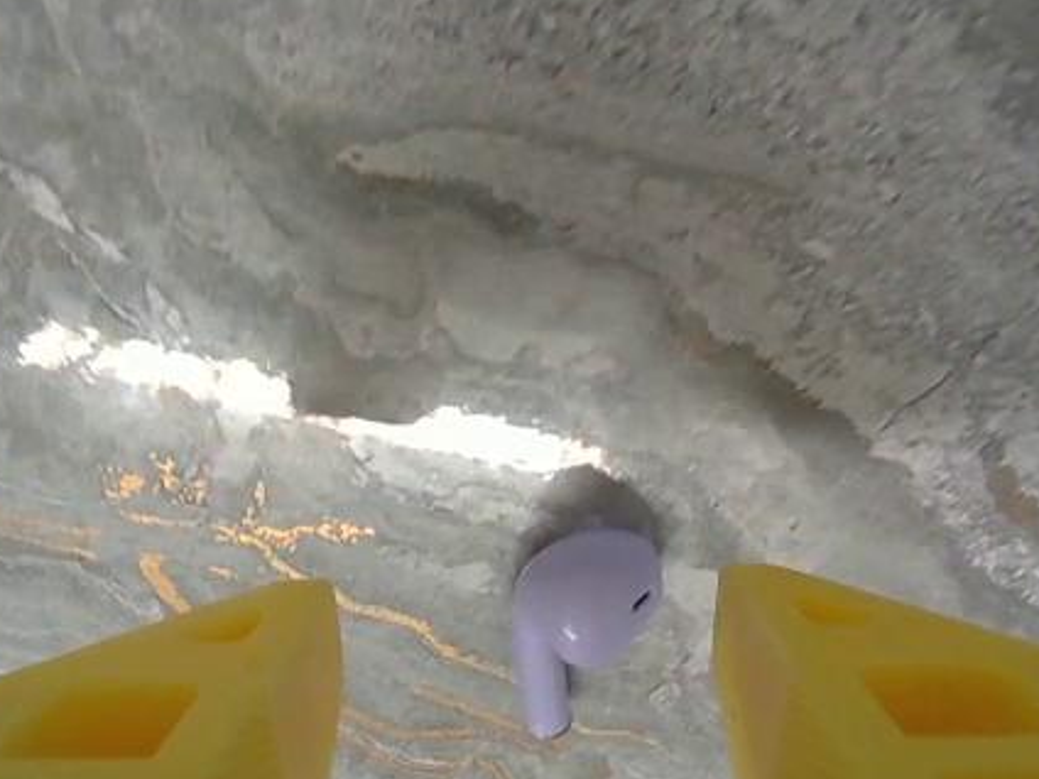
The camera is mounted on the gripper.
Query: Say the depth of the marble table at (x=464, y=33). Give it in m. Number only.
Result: 0.10
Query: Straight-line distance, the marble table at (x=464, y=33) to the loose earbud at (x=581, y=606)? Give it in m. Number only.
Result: 0.07
